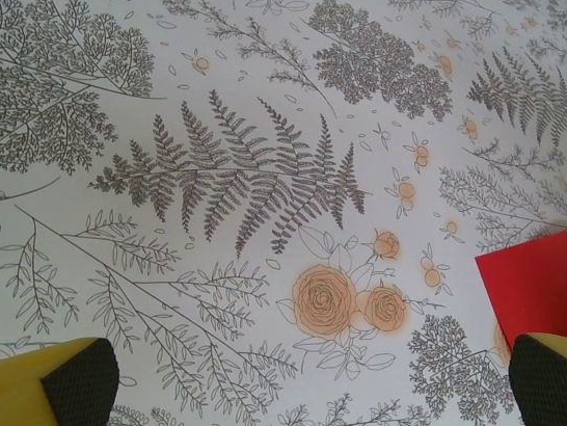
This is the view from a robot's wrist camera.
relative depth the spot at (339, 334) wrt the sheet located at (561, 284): -5.7 cm
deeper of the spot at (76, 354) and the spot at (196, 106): The spot at (196, 106)
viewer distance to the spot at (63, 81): 21.8 cm
